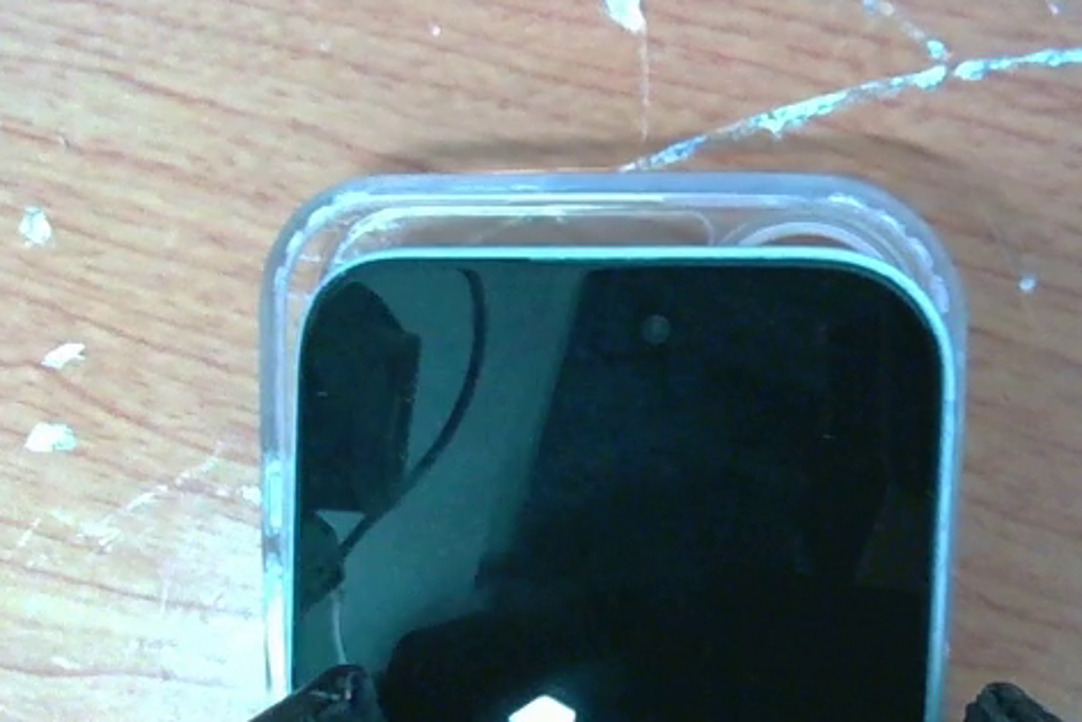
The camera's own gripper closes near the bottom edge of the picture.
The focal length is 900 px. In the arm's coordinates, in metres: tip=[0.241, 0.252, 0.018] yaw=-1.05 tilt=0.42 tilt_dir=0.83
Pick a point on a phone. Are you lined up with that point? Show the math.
Phone: pixel (624, 535)
Going straight down, the gripper lands at: (680, 711)
Error right in the picture ≈ -0.004 m
Error up in the picture ≈ 0.021 m
Picture right, in the arm's axes = (cos(yaw), sin(yaw)) = (cos(-1.05), sin(-1.05)) = (0.498, -0.867)
Picture up, in the arm's axes = (-sin(yaw), cos(yaw)) = (0.867, 0.498)
Move = error right * picture right + error up * picture up = -0.004 * (0.498, -0.867) + 0.021 * (0.867, 0.498) = (0.016, 0.014) m
Goal = tip + move = (0.241, 0.252) + (0.016, 0.014) = (0.257, 0.266) m
Distance to move = sqrt(0.016^2 + 0.014^2) = 0.021 m
Lined up (within 0.02 m)? 0.021 >= 0.02, so no
